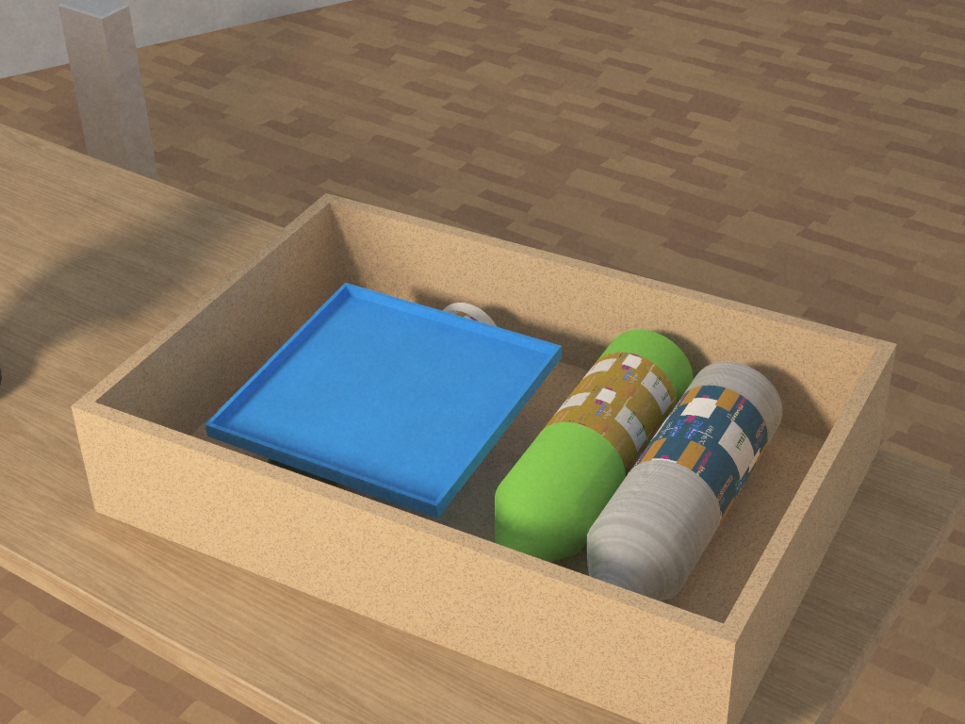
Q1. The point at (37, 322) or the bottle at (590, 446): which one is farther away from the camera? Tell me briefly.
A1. the point at (37, 322)

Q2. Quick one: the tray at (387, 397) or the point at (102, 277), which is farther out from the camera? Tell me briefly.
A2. The farther one is the point at (102, 277).

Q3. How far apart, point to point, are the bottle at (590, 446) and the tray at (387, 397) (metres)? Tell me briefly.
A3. The distance is about 0.20 metres.

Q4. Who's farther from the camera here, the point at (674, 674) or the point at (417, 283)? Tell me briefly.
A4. The point at (417, 283) is further.

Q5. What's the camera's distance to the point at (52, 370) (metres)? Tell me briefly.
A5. Approximately 1.55 metres.

